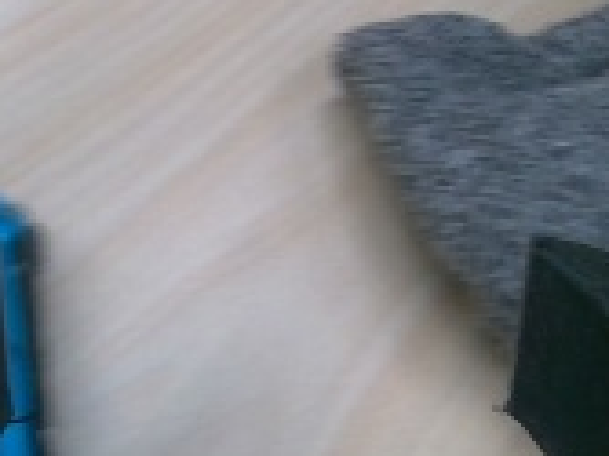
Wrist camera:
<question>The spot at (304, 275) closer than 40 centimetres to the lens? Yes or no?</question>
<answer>yes</answer>
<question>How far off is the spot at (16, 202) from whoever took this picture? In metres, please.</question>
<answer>About 0.178 metres.</answer>
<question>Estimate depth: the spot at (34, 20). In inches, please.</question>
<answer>Approximately 8.2 inches.</answer>
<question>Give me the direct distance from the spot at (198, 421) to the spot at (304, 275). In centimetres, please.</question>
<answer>~4.3 centimetres</answer>
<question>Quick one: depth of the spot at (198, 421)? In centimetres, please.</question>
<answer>16.1 centimetres.</answer>
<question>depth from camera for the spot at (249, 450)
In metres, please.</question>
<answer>Maybe 0.160 metres.</answer>
